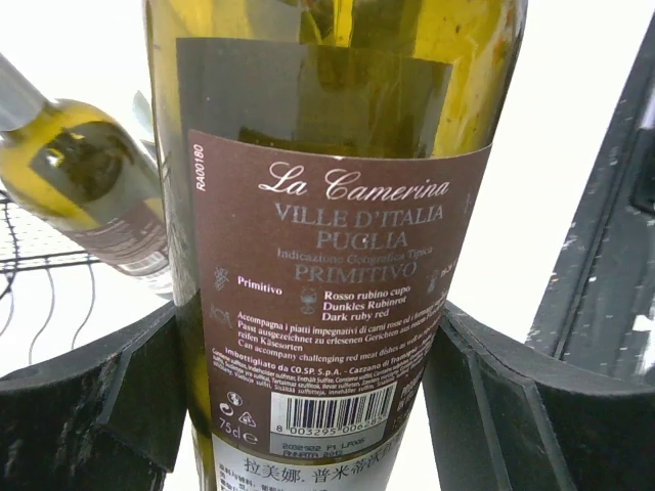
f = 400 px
### I'd like the distance from the camera to the spot at pixel [18, 157].
19.8 centimeters

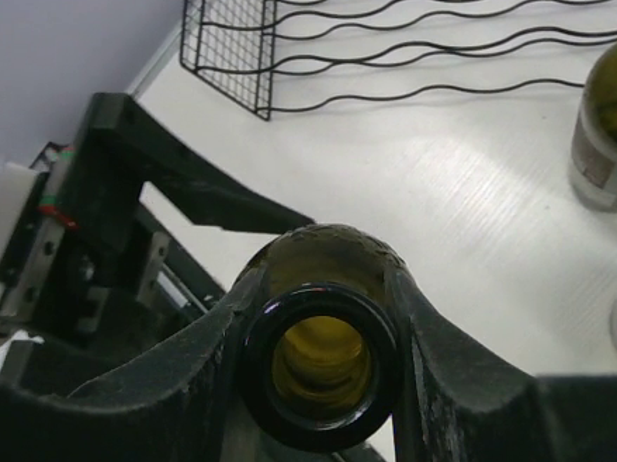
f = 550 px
### I'd like the distance from the camera to the spot at pixel [333, 156].
54.9 centimeters

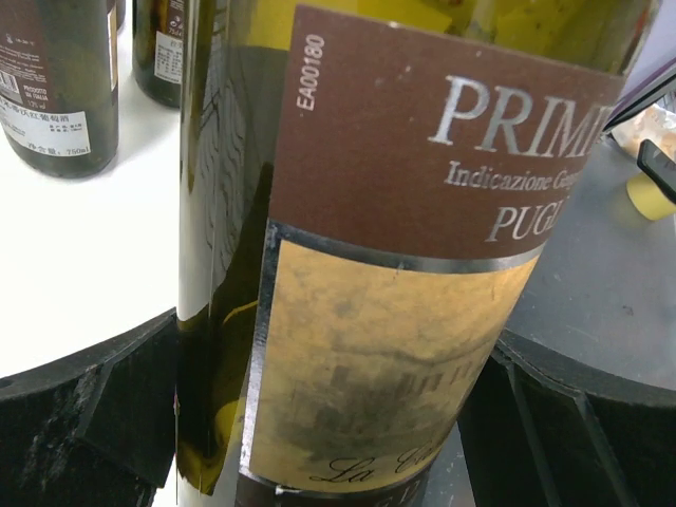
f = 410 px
### I'd like the distance from the camera to the spot at pixel [119, 297].
30.6 centimeters

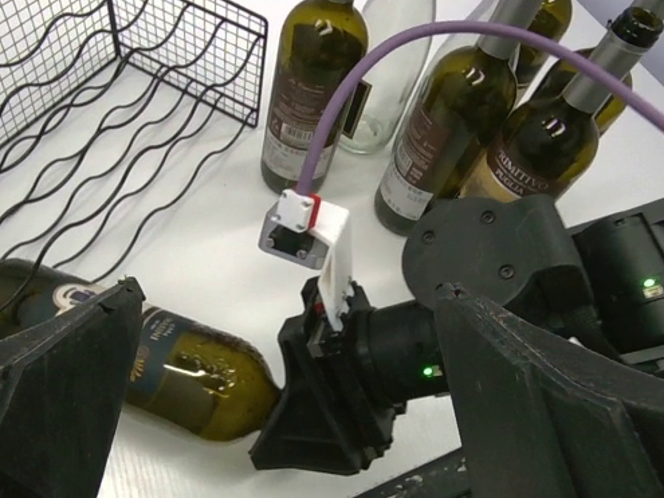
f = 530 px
### I'd like the distance from the camera to the spot at pixel [651, 22].
33.5 centimeters

